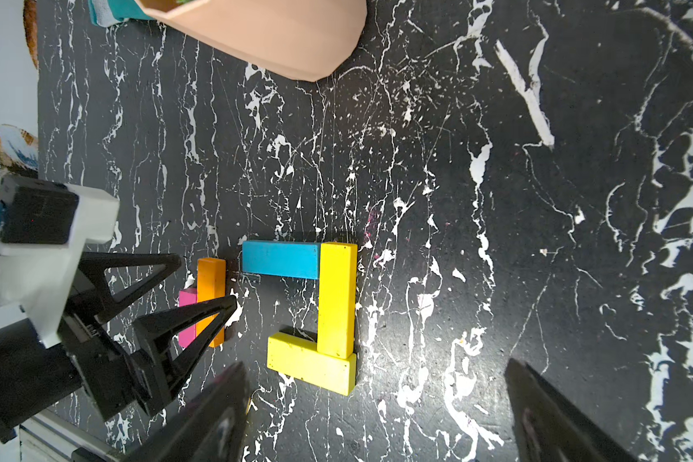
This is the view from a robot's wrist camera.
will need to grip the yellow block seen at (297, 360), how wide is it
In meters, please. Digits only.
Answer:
0.032
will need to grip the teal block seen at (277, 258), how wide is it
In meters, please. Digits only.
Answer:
0.030
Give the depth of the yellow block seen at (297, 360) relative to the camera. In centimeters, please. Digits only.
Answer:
25.4
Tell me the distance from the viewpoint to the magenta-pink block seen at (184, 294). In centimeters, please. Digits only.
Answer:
31.3
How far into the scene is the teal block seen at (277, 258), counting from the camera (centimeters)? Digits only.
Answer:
26.1
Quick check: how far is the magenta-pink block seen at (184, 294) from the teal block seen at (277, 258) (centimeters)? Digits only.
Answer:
14.2
